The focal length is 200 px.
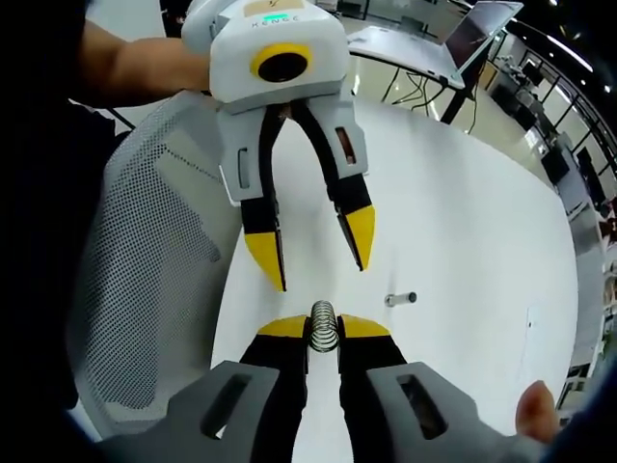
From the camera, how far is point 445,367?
195mm

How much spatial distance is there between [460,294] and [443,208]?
0.14 meters

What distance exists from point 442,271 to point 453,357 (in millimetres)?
134

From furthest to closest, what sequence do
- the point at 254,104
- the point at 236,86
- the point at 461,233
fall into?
the point at 461,233
the point at 254,104
the point at 236,86

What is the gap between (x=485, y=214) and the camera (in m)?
0.30

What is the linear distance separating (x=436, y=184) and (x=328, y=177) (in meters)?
0.28

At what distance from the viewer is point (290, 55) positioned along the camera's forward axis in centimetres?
6.3

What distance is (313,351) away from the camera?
20.7 cm

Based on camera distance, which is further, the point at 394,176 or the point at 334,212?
the point at 394,176

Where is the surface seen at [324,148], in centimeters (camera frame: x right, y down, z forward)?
(0.5, -5.4, 12.7)

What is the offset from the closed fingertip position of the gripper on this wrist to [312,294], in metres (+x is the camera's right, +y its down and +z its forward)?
(-0.008, 0.015, 0.108)

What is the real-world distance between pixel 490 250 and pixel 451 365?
21.2 cm

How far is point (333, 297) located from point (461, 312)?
0.650ft

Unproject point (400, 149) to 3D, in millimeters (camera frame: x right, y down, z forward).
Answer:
(158, -151, 341)

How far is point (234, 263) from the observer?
0.795ft

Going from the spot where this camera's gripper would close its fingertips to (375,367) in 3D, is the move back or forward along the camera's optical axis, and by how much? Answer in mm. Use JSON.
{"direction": "back", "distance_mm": 67}

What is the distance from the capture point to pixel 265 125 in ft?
0.38

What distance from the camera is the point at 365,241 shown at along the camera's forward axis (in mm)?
137

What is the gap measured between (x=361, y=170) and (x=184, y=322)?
0.26 metres

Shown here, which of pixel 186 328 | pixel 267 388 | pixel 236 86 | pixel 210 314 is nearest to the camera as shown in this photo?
pixel 267 388

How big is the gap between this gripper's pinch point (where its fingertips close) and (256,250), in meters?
0.06

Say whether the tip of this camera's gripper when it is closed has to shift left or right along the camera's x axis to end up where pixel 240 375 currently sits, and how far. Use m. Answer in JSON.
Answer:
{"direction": "left", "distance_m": 0.029}

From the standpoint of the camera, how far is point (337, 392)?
0.608 feet

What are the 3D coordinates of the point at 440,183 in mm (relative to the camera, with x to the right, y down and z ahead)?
(224, -83, 316)

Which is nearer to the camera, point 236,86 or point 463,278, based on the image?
point 236,86

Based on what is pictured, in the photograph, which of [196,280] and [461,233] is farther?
[461,233]

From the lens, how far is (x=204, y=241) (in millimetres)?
241
